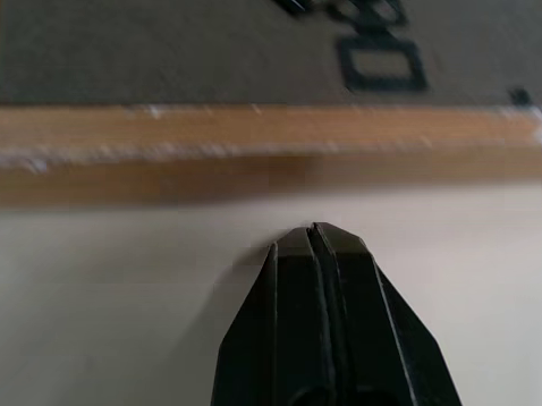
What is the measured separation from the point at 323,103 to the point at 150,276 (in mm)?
52

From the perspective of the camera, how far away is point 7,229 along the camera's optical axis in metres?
0.09

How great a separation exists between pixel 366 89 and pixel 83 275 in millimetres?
71

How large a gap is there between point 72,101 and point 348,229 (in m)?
0.06

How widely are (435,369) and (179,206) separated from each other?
0.06m

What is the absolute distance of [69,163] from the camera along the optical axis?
80 mm

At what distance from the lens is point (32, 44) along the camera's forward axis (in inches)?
3.38

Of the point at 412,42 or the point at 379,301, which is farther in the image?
the point at 412,42

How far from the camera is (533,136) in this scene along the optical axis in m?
0.11

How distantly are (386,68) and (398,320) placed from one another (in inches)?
2.25

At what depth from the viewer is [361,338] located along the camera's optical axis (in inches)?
2.44

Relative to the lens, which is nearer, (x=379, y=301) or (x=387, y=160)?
(x=379, y=301)

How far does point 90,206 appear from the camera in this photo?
99 mm

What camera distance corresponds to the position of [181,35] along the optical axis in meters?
0.10

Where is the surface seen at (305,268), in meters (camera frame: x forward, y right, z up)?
(0.073, 0.006, -0.011)

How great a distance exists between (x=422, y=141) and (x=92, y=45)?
0.07 meters

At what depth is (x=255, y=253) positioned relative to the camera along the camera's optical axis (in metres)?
0.10

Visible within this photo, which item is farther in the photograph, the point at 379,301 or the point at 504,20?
the point at 504,20

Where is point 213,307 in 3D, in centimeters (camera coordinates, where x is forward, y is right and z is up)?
(9.8, -1.2, -2.3)

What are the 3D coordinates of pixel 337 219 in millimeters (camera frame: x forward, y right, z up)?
(101, 15, -4)

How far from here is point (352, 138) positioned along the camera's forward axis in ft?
0.29
